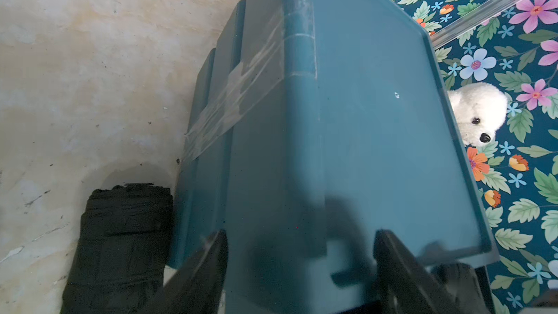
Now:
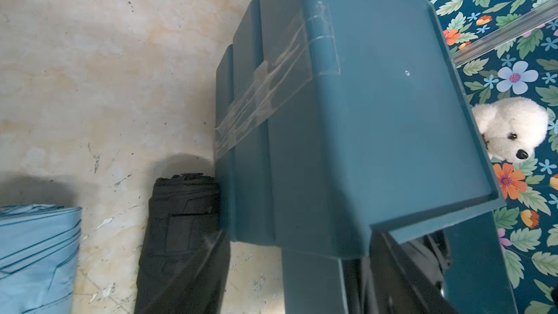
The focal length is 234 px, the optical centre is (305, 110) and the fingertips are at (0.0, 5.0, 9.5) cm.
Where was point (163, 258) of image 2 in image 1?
[93, 290]
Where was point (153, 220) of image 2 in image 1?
[84, 242]
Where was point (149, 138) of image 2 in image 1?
[75, 144]
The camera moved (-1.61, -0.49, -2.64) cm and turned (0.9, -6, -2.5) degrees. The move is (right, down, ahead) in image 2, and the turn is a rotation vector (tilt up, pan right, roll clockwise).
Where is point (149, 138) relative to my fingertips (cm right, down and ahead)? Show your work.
Same point in image 1: (75, 144)
Lens distortion: small
Corrected for the turn = (75, 144) rotated by (-0.9, 6, 2.5) degrees = (117, 136)
Parallax in x = 117 − 149 = -32 px
Pixels from centre = 117 − 305 = -188 px
Depth = (focal length × move right − pixels from centre × move ahead) ÷ parallax = (234 × (-1.61) − (-188) × (-2.64)) ÷ (-32) = (-376.74 − 496.32) ÷ (-32) = -873.06 ÷ (-32) = 27.3 cm
Right of the camera ≈ -18.2 cm
Down from the camera ≈ 3.0 cm
From the fingertips = (right, down, depth) − fingertips = (-18.2, 3.0, 27.3) − (0.0, 5.0, 9.5) = (-18.2, -2.0, 17.8) cm
Would closing now pinch that exact spot? no
